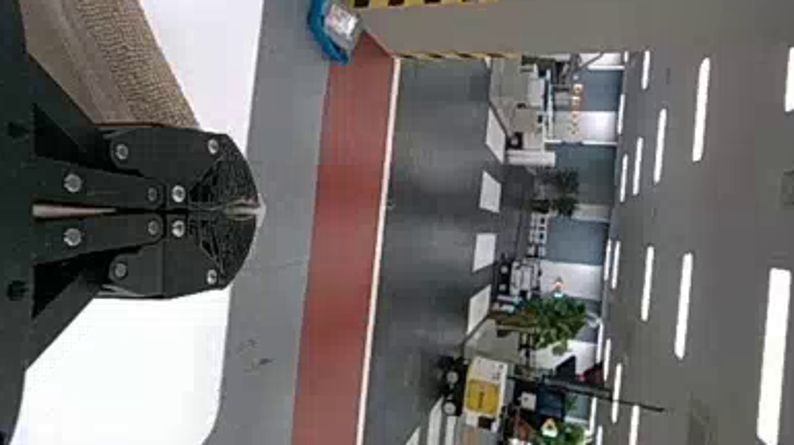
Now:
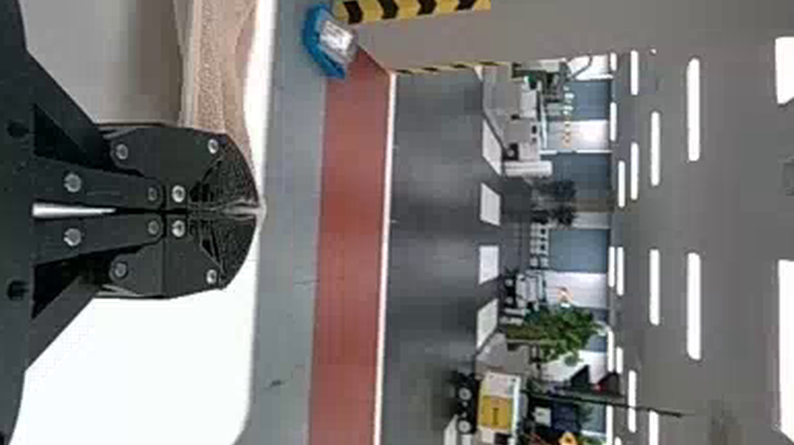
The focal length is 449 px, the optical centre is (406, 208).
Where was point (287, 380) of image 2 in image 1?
[275, 358]
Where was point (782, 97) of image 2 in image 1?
[789, 105]
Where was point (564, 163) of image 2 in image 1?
[568, 154]
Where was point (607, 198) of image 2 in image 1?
[609, 191]
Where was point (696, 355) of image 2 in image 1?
[680, 353]
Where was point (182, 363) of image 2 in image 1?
[152, 374]
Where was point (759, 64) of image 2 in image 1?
[771, 70]
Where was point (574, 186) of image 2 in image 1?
[577, 177]
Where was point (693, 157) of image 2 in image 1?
[696, 158]
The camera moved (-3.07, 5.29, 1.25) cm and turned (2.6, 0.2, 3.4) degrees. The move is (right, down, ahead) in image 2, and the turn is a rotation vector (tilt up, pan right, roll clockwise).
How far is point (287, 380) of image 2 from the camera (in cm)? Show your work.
Same point in image 1: (275, 358)
Lens distortion: small
With the camera's turn undone = (275, 358) rotated by (-2.6, -0.2, -3.4) degrees = (281, 389)
Shift in y = 389 - 380 = 9 px, too small to triangulate
Depth: about 199.3 cm
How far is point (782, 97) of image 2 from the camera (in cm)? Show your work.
Same point in image 1: (789, 105)
Lens distortion: small
With the camera's turn undone = (789, 105) rotated by (-2.6, -0.2, -3.4) degrees = (776, 104)
Shift in y = 104 - 97 = 7 px, too small to triangulate
Depth: about 331.1 cm
